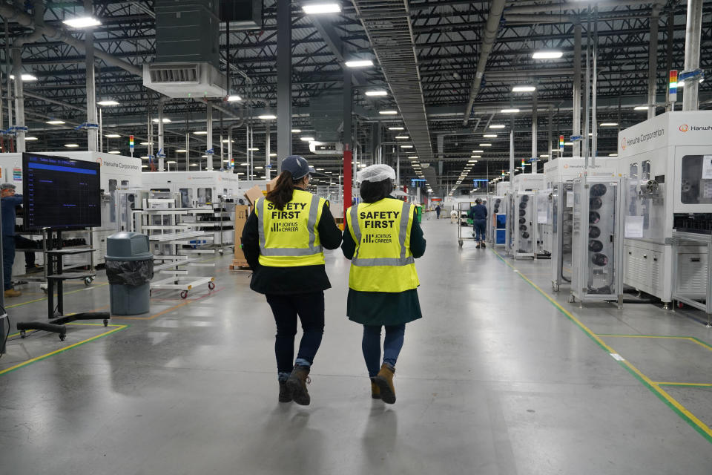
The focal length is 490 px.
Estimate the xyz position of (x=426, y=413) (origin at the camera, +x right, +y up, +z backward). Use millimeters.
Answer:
(461, -1158, -3201)

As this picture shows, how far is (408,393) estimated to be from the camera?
3570 mm

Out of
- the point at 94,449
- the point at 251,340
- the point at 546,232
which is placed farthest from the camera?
the point at 546,232

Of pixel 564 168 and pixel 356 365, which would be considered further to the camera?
pixel 564 168

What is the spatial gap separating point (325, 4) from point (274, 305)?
7.39 meters

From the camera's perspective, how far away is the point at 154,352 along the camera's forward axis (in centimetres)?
460

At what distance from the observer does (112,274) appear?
594 centimetres

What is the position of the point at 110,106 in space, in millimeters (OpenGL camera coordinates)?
(-12345, 6593, -24516)

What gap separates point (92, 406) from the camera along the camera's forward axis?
3338 mm

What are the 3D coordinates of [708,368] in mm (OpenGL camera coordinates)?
(3022, -1122, -4172)

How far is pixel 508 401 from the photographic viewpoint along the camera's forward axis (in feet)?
11.3

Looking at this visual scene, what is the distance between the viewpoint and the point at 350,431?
2.93m

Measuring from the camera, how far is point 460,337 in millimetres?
5184

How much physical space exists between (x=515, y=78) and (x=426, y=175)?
78.5 feet

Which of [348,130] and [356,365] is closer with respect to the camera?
[356,365]

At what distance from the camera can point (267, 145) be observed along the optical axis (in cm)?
2372

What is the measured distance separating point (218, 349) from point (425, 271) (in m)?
6.39

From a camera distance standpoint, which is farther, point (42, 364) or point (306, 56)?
point (306, 56)

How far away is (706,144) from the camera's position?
242 inches

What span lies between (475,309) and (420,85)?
9263 mm

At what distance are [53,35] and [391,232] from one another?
13.5m

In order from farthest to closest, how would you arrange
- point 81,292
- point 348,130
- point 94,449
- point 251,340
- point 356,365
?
point 348,130, point 81,292, point 251,340, point 356,365, point 94,449

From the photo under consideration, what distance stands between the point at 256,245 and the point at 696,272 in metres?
5.94
